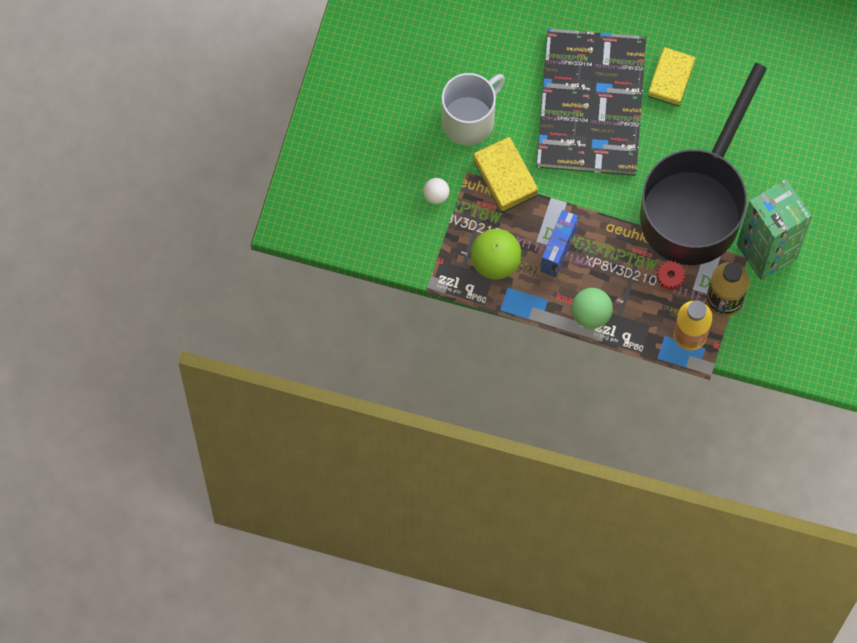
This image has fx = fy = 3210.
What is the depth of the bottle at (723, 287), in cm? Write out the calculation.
True size ≈ 5.7 cm
Edges: (710, 284), (744, 294)
Size in pixels = √((744 − 710)² + (294 − 284)²) = 35 px
Depth = focal length × true size ÷ size in pixels = 3210 × 5.7 ÷ 35 = 522.8 cm
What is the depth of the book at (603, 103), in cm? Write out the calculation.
True size ≈ 16.4 cm
Edges: (541, 98), (640, 106)
Size in pixels = √((640 − 541)² + (106 − 98)²) = 99 px
Depth = focal length × true size ÷ size in pixels = 3210 × 16.4 ÷ 99 = 531.8 cm
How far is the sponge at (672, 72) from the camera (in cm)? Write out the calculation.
True size ≈ 9.1 cm
Edges: (663, 101), (679, 52)
Size in pixels = √((679 − 663)² + (101 − 52)²) = 52 px
Depth = focal length × true size ÷ size in pixels = 3210 × 9.1 ÷ 52 = 561.8 cm
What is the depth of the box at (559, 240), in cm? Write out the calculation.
True size ≈ 10.5 cm
Edges: (546, 273), (572, 213)
Size in pixels = √((572 − 546)² + (273 − 213)²) = 65 px
Depth = focal length × true size ÷ size in pixels = 3210 × 10.5 ÷ 65 = 518.5 cm
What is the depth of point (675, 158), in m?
5.25
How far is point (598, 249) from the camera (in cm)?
527.5
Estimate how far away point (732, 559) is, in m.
5.09
